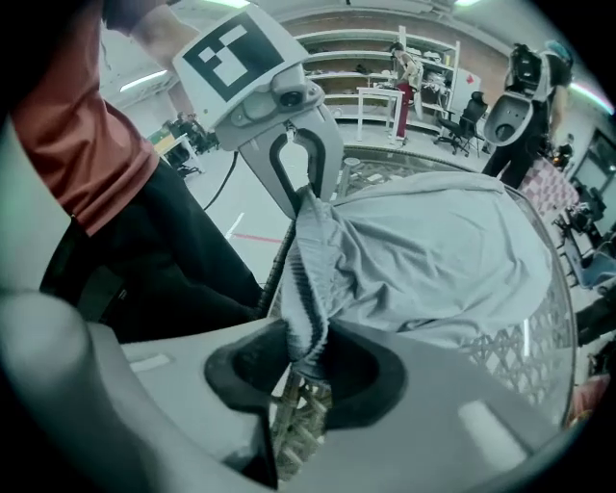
What is the depth value of the spot at pixel x=222, y=220?
a. 6.58 m
b. 14.30 m
c. 3.03 m
d. 1.39 m
Answer: d
Would the spot at pixel x=380, y=124 be farther from the viewpoint than the spot at pixel x=207, y=178?
a. No
b. Yes
Answer: b
What's the distance from my viewpoint to the spot at pixel x=305, y=167?
a. 1.08 m
b. 1.61 m
Answer: b
From where this photo was taken, how far away is the spot at pixel x=376, y=182?
a. 0.15 m
b. 0.24 m
Answer: b
how far the spot at pixel x=376, y=182 from the spot at pixel x=380, y=124
a. 2.26 m
b. 3.48 m
c. 8.22 m
d. 5.35 m
Answer: b
How far off is the spot at pixel x=322, y=186 from whoever took this picture?
a. 0.05 m
b. 0.08 m
c. 0.14 m
d. 0.25 m
Answer: c
If I'm looking through this camera, how far away is the spot at pixel x=429, y=152?
a. 1.60 m
b. 0.82 m
Answer: a
